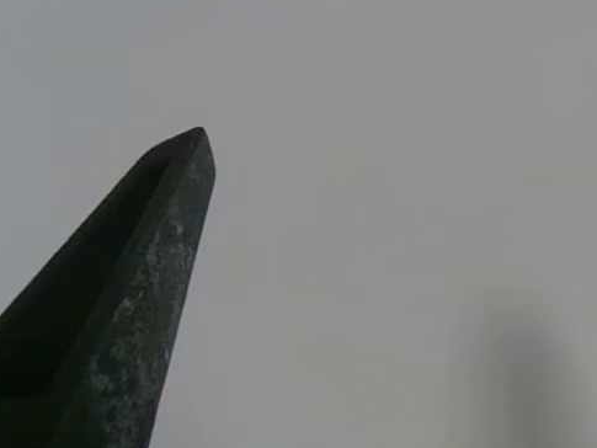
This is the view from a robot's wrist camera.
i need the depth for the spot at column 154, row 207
approximately 10.6 cm
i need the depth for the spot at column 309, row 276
approximately 21.3 cm
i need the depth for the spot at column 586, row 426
approximately 17.3 cm
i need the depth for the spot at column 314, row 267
approximately 21.4 cm
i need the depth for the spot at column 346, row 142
approximately 24.2 cm
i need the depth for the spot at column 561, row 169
approximately 22.1 cm
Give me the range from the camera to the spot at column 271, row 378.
approximately 19.6 cm
